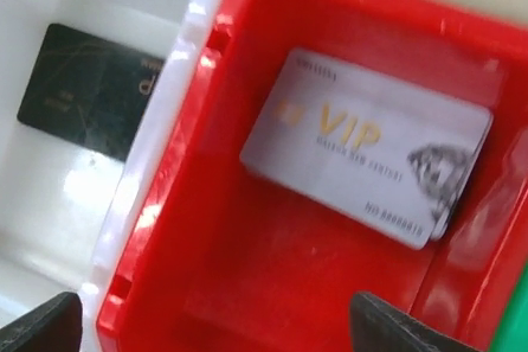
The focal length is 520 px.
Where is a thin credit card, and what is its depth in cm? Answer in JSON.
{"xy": [362, 140], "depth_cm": 21.5}
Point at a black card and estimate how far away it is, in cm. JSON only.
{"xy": [90, 88], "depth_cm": 26.2}
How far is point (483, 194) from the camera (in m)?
0.194
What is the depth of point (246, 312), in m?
0.249
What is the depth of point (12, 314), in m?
0.228
